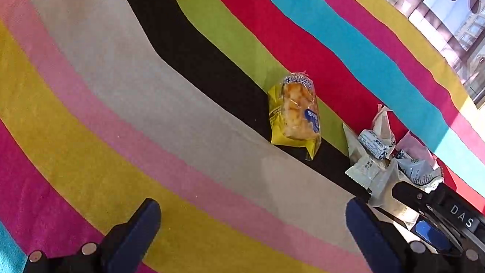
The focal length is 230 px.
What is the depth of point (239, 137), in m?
0.173
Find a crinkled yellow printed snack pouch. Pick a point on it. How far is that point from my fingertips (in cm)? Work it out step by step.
Where the fingertips would meet: pixel (253, 196), depth ≈ 13.1 cm
Crinkled yellow printed snack pouch: pixel (294, 120), depth ≈ 16.9 cm
Ahead = object depth − fingertip depth = 16.9 − 13.1 = 3.8 cm
Right of the fingertips ≈ 3.1 cm
Down from the fingertips ≈ -4.8 cm
Straight-line distance = √(ahead² + right² + down²) = √(3.8² + 3.1² + (-4.8)²) = 6.9 cm
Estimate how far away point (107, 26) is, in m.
0.119
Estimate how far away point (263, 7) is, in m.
0.225
